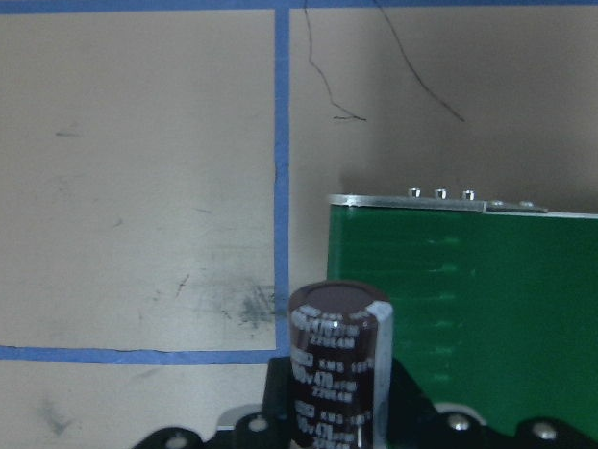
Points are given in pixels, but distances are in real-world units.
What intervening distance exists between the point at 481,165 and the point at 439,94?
55 mm

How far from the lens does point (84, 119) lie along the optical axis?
0.306 metres

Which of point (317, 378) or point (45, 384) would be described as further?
point (45, 384)

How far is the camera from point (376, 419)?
0.439 feet

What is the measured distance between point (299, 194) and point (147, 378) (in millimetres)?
170

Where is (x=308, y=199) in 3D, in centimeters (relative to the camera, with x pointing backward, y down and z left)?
(-30.5, -1.7, -0.6)

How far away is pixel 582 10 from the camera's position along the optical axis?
0.289 m

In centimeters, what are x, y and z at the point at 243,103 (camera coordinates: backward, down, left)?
(-30.1, -8.2, 3.7)

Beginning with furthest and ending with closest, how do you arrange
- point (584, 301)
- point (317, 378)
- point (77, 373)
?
point (77, 373) → point (584, 301) → point (317, 378)

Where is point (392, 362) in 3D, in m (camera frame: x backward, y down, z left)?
(-0.147, 0.046, -0.031)

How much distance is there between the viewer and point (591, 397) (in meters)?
0.238

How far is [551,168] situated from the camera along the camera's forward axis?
29.8cm

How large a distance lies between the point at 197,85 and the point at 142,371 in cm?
20.5

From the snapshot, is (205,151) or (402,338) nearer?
(402,338)

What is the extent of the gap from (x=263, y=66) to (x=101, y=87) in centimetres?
11.2

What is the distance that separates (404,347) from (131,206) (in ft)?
0.666

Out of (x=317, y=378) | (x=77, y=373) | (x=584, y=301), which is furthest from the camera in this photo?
(x=77, y=373)

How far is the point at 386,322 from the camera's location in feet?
0.433

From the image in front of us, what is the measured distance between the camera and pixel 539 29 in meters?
0.291

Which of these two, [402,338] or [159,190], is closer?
[402,338]

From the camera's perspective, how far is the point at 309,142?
0.302 m

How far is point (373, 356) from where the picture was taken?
5.10 inches

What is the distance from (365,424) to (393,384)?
0.015 m
